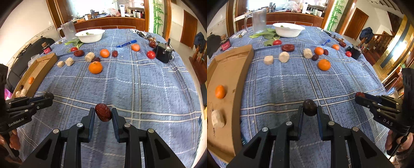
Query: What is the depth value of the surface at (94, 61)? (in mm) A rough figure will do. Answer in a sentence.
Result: I'd estimate 236 mm.
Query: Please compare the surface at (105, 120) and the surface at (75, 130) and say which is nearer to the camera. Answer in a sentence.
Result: The surface at (75, 130) is nearer.
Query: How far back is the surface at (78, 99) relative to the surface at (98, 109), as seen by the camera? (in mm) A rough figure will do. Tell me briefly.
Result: Estimated 62 mm.
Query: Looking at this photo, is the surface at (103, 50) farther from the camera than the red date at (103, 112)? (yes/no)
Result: Yes
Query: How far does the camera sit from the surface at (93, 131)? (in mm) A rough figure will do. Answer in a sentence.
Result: The camera is 131 mm from the surface at (93, 131).
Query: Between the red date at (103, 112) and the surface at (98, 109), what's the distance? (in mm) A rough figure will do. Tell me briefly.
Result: approx 9 mm
